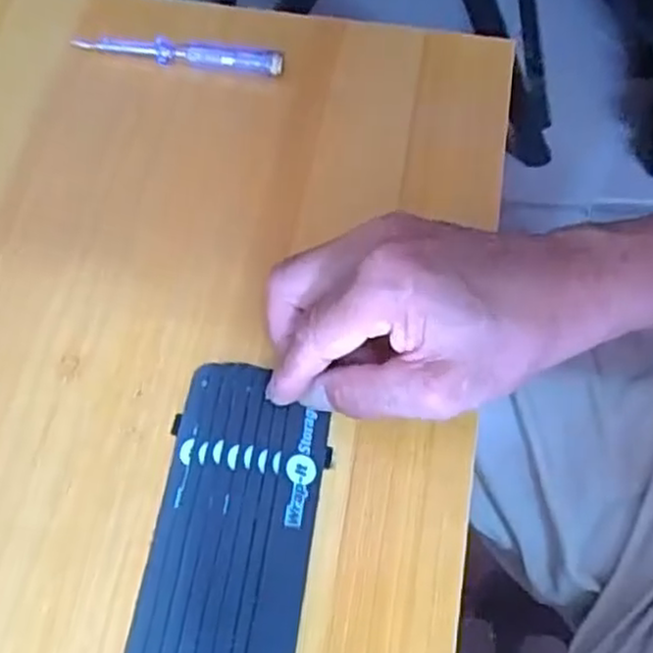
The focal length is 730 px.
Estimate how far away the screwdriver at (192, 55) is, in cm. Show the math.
Edges: (73, 42), (284, 65)
Physical span across the line of sight ≈ 11.9 cm
Span in pixels = √((284 − 73)² + (65 − 42)²) = 212 px
Depth = focal length × physical span / span in pixels = 730 × 11.9 / 212 = 41.0 cm
